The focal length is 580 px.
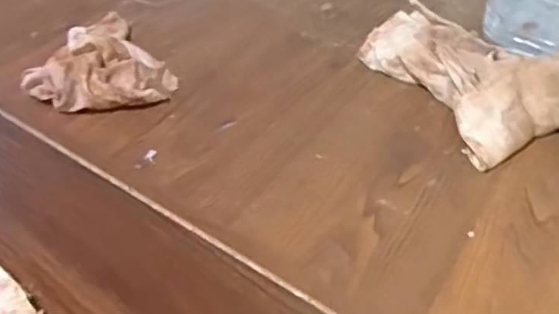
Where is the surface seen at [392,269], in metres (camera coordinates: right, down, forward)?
(0.089, 0.089, 0.450)

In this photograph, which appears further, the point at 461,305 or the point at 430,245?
the point at 430,245

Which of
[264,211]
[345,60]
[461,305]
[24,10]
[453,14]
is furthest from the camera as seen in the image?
[24,10]

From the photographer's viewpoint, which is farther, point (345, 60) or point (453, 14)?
point (453, 14)

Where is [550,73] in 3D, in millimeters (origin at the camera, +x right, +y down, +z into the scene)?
(266, -82, 536)

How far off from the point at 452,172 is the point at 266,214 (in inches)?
6.88

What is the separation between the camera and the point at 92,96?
0.630m

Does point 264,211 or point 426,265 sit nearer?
point 426,265

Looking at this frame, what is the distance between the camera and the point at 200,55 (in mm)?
721

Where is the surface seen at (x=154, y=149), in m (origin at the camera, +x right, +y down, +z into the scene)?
(-0.119, -0.008, 0.588)

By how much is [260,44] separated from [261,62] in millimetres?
33

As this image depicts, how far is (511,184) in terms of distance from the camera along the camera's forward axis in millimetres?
502

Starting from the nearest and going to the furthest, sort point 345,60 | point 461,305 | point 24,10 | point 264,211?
point 461,305 < point 264,211 < point 345,60 < point 24,10

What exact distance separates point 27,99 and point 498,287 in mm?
517

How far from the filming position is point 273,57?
706 millimetres

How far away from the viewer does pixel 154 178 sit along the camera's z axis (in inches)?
21.91

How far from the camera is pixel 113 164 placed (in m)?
0.569

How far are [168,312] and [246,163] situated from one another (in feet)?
0.597

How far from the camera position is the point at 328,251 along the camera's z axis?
47.4cm

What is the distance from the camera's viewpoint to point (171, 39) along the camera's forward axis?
753 millimetres

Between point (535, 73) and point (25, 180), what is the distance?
0.481m

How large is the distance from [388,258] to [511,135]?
18.1 cm

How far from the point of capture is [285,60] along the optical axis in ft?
2.293
